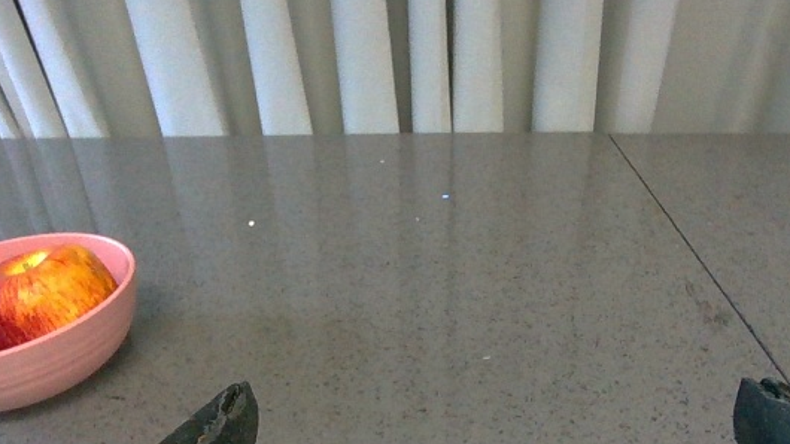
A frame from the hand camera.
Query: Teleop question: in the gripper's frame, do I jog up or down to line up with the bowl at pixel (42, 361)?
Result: down
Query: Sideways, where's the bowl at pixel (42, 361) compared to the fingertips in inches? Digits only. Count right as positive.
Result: -7.8
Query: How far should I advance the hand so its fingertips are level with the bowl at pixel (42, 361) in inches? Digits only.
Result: 5.9
